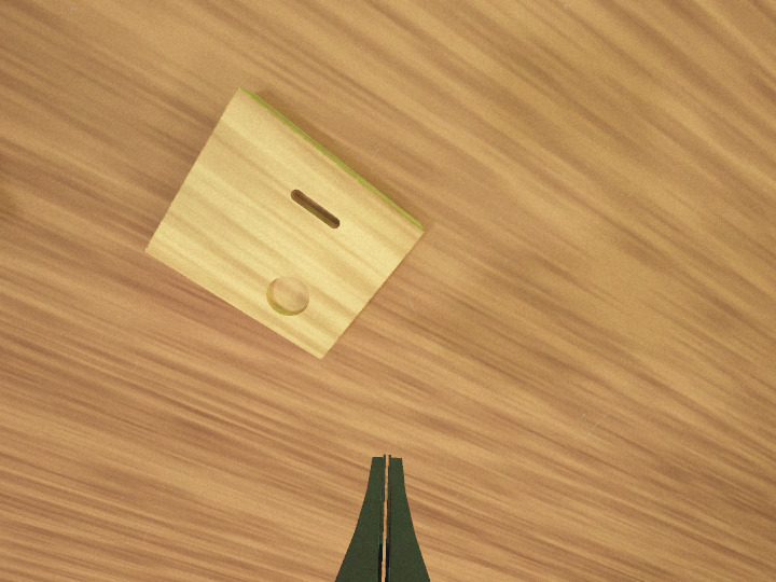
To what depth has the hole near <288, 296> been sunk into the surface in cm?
0.5 cm
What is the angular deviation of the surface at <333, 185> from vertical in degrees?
90°
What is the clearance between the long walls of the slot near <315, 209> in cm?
0.4 cm
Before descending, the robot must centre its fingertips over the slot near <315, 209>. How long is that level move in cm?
7.0 cm
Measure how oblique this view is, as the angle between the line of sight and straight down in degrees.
22°
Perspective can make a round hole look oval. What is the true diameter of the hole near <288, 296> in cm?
1.7 cm
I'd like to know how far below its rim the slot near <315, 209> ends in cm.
0.9 cm
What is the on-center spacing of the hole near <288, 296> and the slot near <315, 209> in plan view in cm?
3.7 cm
